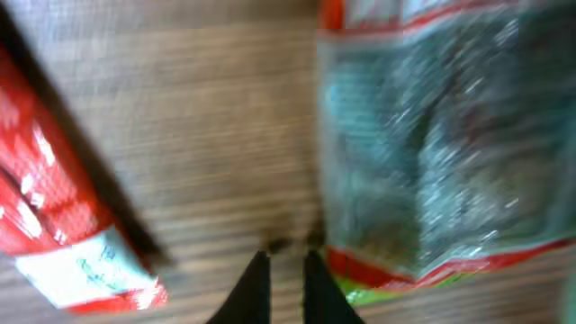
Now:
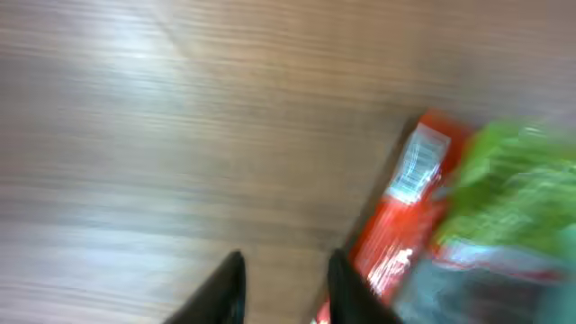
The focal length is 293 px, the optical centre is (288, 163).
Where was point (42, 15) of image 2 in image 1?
out of view
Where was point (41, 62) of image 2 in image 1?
out of view
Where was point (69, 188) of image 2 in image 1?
out of view
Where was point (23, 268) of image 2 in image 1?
out of view
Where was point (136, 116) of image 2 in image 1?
out of view
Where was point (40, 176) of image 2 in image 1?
out of view
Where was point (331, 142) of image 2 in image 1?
out of view
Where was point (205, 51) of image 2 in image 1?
out of view
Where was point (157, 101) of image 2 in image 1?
out of view
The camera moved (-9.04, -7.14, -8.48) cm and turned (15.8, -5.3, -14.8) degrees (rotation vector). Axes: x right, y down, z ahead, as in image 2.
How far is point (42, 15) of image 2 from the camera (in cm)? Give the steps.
In image 1: out of view, so can't triangulate
Depth ≈ 13.7 cm
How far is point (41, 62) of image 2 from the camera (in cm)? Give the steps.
In image 1: out of view, so can't triangulate
Depth ≈ 14.1 cm
